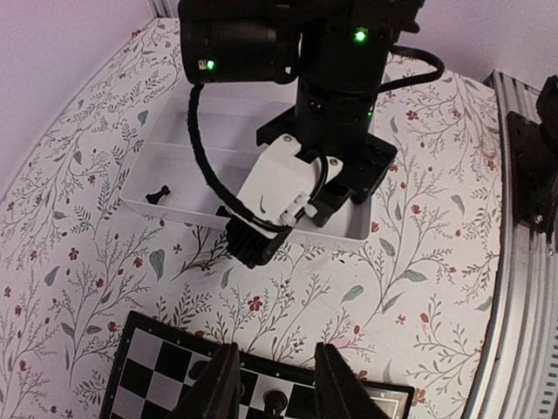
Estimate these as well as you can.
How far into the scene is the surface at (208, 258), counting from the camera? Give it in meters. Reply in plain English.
Measured from the camera, the surface at (208, 258) is 0.297 m away.
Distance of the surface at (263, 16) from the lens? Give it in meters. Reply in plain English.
From where the picture was taken, the surface at (263, 16) is about 0.137 m away.
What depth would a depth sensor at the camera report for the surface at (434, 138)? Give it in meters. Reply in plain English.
From the lens, the surface at (434, 138) is about 0.346 m away.
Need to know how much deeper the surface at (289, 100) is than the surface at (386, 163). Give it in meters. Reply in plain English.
The depth gap between the surface at (386, 163) and the farther surface at (289, 100) is 0.165 m.
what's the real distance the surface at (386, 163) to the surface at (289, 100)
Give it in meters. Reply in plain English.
The direct distance between the surface at (386, 163) and the surface at (289, 100) works out to 0.208 m.
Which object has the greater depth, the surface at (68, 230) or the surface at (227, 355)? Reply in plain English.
Out of the surface at (68, 230) and the surface at (227, 355), the one further from the camera is the surface at (68, 230).
